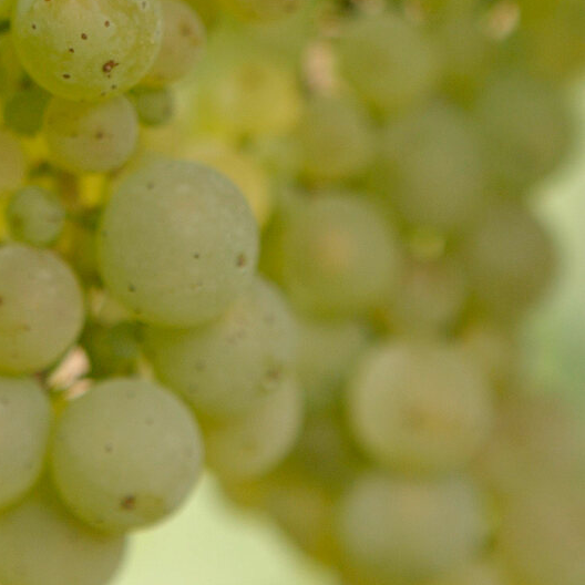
- further back: the surface at <151, 360> or the surface at <32, 13>: The surface at <151, 360>.
- the green grape at <176, 243> range from camera: 6.6 in.
- range to the surface at <278, 80>: 8.8 in.
- camera range to the surface at <187, 308>: 6.7 in.
